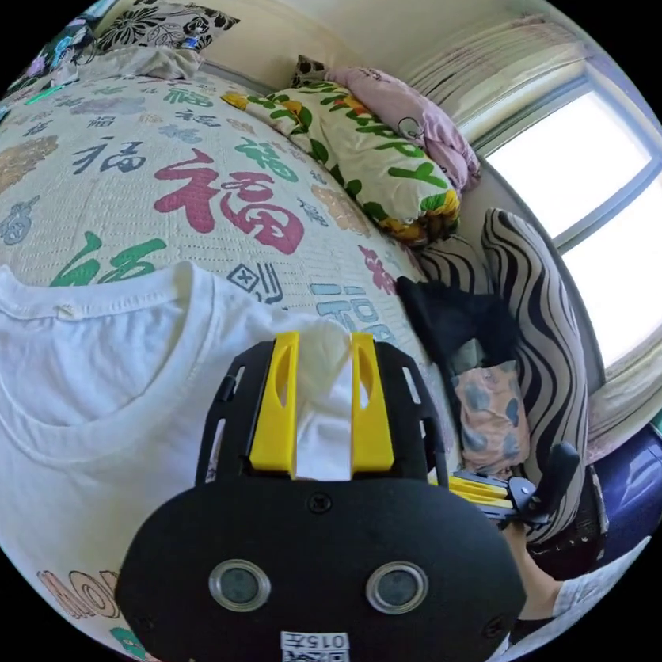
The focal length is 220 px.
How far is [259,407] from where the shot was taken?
7.7 cm

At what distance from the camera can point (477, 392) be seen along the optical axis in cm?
40.8

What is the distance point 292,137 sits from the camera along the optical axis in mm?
565

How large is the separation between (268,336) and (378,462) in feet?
0.47

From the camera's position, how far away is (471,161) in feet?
2.33

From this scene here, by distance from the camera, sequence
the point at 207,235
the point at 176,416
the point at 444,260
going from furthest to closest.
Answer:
the point at 444,260
the point at 207,235
the point at 176,416

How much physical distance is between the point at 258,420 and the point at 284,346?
0.04 metres

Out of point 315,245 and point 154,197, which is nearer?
point 154,197

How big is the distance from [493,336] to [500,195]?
84.3 centimetres

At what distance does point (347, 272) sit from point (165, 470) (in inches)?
13.63

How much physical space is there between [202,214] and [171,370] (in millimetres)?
184

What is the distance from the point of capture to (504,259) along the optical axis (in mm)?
564

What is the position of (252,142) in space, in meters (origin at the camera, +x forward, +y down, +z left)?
(0.385, -0.438, 0.182)

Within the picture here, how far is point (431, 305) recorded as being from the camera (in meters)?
0.50

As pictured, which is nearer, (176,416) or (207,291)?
(176,416)

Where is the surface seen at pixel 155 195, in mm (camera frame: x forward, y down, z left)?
(172, -151, 196)

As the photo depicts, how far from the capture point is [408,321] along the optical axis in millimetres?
457

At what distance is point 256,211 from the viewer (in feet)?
0.89

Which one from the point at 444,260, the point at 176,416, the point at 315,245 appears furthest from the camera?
the point at 444,260

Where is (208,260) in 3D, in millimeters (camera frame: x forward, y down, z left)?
(190, -69, 119)

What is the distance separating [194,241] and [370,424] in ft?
0.74

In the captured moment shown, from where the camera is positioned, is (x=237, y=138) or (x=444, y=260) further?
(x=444, y=260)

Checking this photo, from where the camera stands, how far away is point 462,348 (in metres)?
0.46
